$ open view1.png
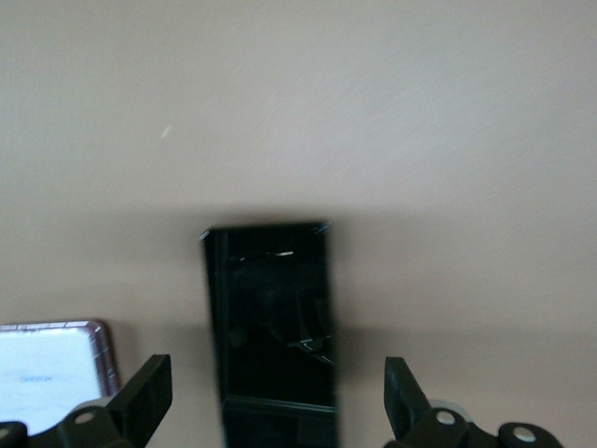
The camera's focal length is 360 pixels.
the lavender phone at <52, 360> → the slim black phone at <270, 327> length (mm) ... 137
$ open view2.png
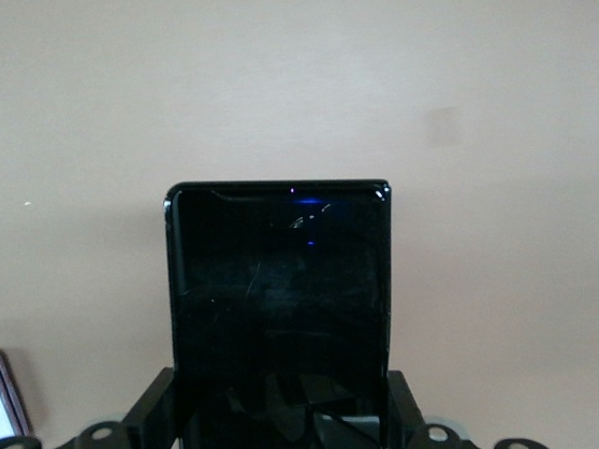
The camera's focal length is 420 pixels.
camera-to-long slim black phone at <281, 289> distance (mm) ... 132
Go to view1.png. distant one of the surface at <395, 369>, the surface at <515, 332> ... surface at <515, 332>
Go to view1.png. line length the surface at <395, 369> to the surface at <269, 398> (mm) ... 98
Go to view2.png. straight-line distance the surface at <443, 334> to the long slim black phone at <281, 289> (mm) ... 260
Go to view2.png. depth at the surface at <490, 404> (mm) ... 361
